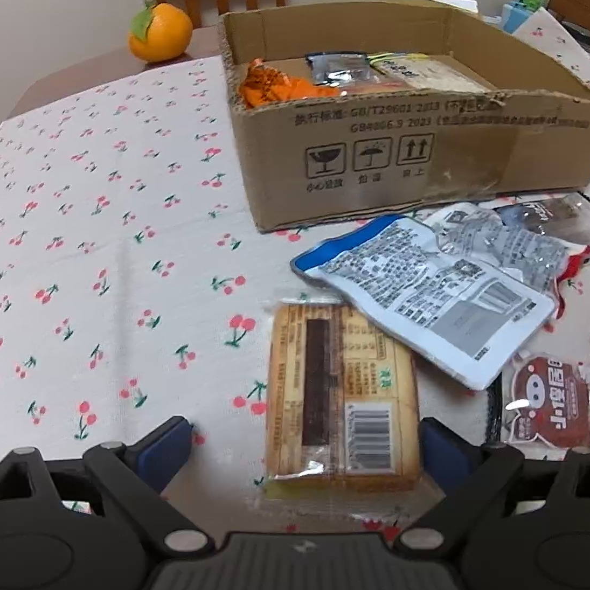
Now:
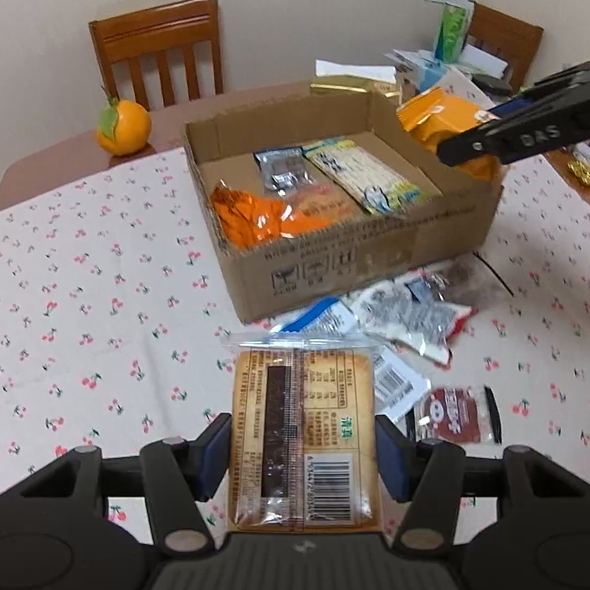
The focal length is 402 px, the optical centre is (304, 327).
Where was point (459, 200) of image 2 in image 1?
[571, 105]
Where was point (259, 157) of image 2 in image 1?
[312, 58]
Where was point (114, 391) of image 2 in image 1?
[68, 309]
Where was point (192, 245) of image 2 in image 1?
[213, 141]
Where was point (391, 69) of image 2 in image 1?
[472, 3]
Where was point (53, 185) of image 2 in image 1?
[74, 91]
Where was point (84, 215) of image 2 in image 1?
[96, 115]
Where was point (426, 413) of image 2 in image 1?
[520, 393]
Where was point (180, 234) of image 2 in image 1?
[200, 131]
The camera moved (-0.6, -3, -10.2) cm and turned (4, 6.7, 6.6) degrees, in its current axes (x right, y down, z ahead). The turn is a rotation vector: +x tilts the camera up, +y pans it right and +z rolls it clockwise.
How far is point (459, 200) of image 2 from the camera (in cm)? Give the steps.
In image 1: (571, 105)
Lens distortion: too large to triangulate
Depth by eye ≈ 29.6 cm
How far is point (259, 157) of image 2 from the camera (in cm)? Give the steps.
In image 1: (312, 58)
Lens distortion: too large to triangulate
Depth by eye ≈ 42.6 cm
